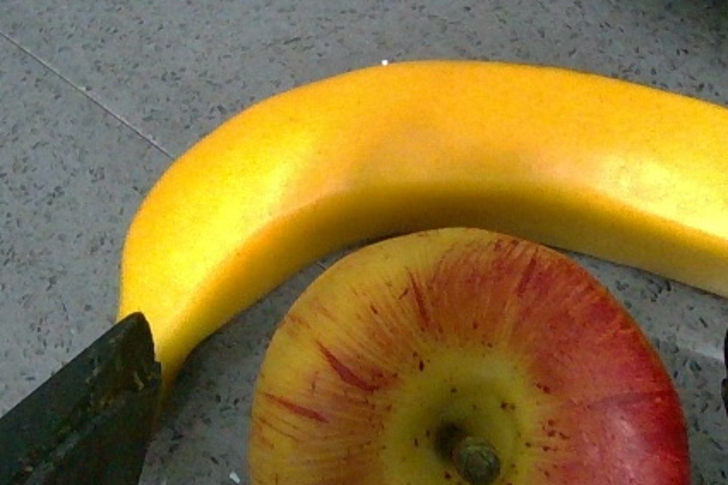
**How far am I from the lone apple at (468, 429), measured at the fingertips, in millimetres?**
16 millimetres

